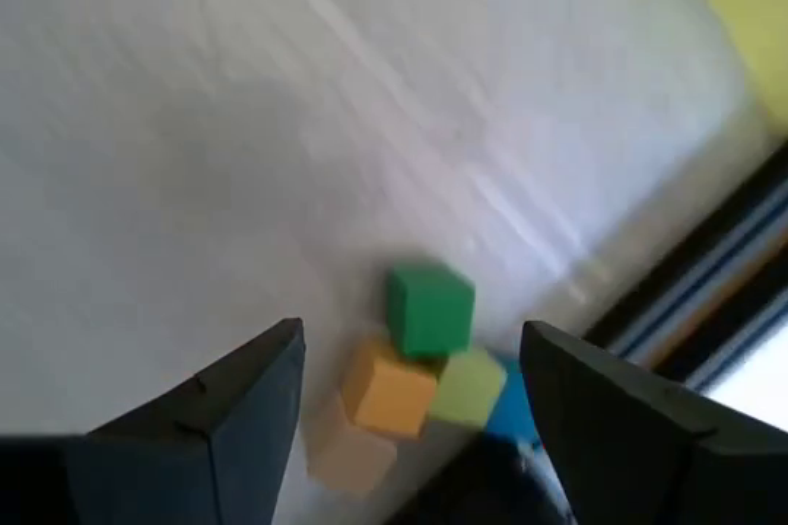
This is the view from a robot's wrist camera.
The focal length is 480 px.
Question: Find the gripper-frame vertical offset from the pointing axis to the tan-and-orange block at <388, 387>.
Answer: Down: 6.2cm

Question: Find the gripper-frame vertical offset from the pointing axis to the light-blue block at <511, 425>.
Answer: Down: 9.6cm

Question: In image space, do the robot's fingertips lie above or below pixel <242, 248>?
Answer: Below

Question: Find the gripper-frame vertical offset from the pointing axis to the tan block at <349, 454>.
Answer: Down: 9.4cm

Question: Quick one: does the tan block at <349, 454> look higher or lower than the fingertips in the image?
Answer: Lower

